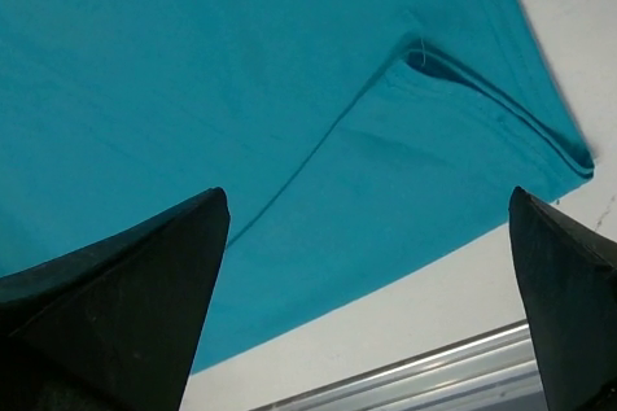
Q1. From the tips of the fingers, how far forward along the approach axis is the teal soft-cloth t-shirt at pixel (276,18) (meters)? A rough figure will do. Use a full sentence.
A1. The approach depth from the fingertips to the teal soft-cloth t-shirt at pixel (276,18) is about 0.15 m.

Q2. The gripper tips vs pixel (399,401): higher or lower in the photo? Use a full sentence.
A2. In the photo, the gripper tips appear higher than pixel (399,401).

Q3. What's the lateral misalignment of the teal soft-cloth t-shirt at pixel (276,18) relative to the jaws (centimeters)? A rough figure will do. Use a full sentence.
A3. The left/right gap between the gripper fingers and the teal soft-cloth t-shirt at pixel (276,18) measures 5 cm left.

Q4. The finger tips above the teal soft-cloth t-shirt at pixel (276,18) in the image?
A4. No.

